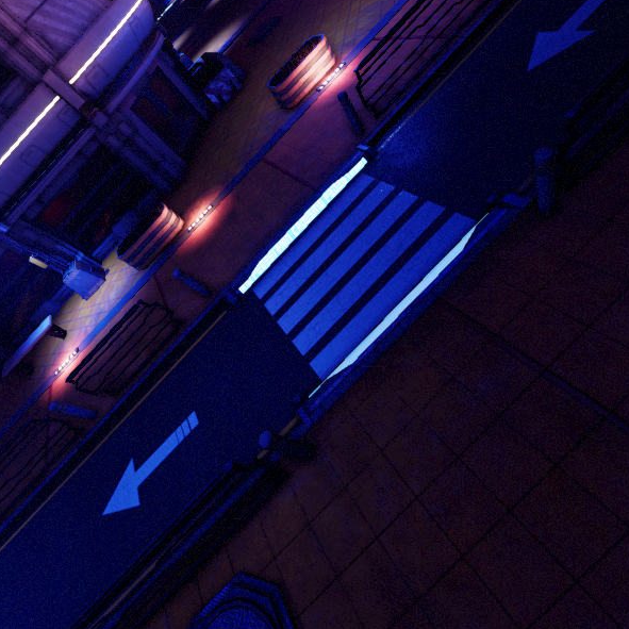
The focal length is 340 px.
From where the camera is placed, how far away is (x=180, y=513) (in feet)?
14.4

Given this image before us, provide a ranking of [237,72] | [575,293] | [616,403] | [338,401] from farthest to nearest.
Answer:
[237,72]
[338,401]
[575,293]
[616,403]

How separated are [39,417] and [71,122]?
9181 millimetres

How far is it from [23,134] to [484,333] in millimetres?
13476

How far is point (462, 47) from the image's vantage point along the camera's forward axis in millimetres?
7915

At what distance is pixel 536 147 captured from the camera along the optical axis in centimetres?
573

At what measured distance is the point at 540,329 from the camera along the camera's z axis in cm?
429

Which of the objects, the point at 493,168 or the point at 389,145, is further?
the point at 389,145

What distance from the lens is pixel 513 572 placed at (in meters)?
3.46

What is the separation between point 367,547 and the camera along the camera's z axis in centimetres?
425

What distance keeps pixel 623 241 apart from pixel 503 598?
170 inches

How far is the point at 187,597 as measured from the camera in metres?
5.24

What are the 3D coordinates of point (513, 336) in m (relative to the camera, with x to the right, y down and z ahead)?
(2.59, 0.29, 4.42)

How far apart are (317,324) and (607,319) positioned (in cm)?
426

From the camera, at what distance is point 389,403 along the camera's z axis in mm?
4907

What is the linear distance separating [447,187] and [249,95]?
11255mm

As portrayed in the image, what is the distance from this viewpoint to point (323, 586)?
4.32 meters

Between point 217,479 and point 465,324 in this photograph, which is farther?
point 465,324

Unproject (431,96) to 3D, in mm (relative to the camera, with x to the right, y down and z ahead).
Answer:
(2748, -5126, 7857)

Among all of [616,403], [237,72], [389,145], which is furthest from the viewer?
[237,72]

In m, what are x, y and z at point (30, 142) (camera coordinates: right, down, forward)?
(-8.54, -5.19, 10.19)

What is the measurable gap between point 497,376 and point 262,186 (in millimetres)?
8035

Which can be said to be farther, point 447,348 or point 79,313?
point 79,313
